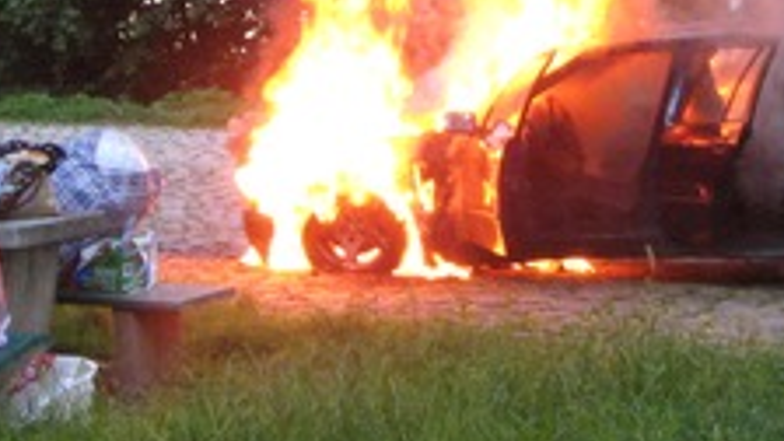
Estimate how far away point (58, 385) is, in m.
6.789
